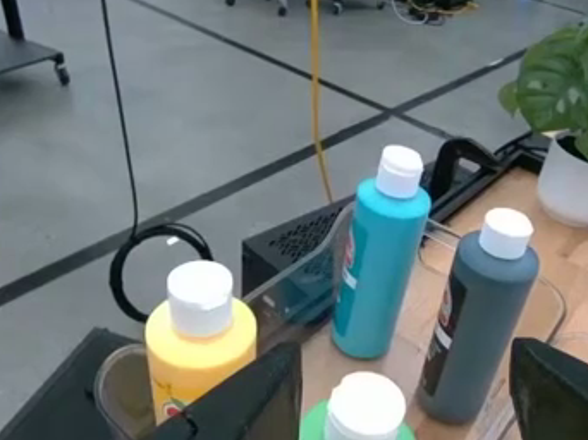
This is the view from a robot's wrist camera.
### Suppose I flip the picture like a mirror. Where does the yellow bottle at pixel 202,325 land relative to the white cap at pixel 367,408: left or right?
right

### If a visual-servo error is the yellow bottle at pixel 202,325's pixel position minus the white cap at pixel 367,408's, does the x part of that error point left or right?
left

